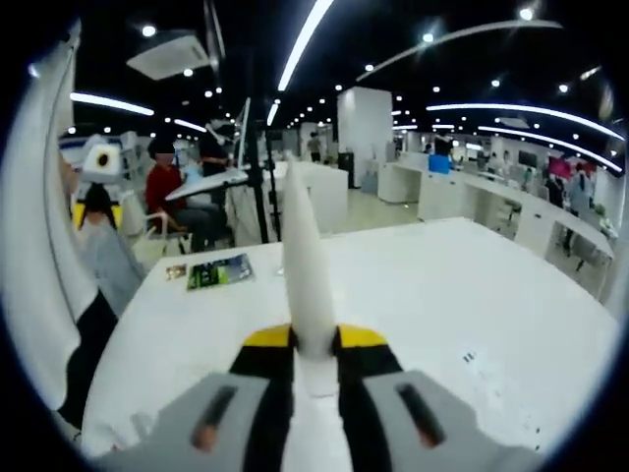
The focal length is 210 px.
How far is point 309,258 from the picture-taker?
8.9cm

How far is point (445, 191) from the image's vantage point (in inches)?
82.54

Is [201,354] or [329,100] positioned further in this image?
[329,100]

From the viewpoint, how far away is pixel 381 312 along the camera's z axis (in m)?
0.313

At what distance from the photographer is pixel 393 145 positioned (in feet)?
10.916

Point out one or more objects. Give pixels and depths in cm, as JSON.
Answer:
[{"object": "white squeeze tube", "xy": [300, 265], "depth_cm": 8.9}]

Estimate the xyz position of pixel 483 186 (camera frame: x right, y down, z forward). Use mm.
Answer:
(1871, -530, 1690)

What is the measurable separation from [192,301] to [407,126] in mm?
6059

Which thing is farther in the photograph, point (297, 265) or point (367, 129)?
point (367, 129)

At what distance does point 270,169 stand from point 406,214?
89.69 inches

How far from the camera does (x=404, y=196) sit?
341.5 cm

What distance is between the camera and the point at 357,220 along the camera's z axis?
107.36 inches

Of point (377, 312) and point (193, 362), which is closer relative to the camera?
point (193, 362)

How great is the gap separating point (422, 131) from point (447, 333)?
6.059 m

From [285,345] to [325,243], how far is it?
0.477 m

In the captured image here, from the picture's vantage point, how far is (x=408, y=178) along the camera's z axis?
10.777ft

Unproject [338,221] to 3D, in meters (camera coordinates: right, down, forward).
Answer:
(0.236, -0.125, 2.143)

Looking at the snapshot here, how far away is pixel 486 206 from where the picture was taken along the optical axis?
6.626 feet
